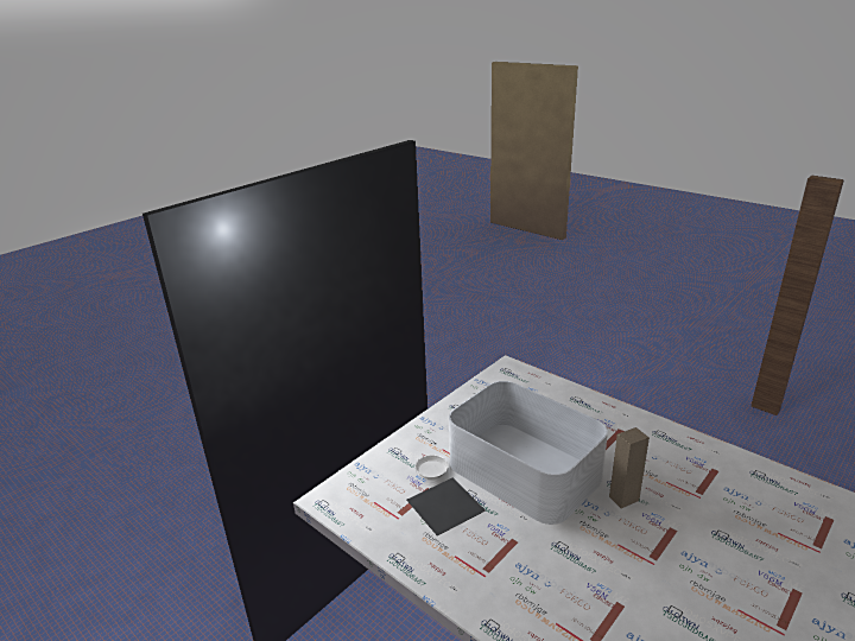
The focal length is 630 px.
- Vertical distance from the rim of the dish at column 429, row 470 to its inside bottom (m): 0.010 meters
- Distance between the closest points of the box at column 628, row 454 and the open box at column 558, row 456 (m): 0.028 meters
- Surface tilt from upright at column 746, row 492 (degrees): 90°
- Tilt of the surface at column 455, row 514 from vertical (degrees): 90°
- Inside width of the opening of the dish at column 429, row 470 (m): 0.061 meters
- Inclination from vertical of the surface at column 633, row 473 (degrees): 0°
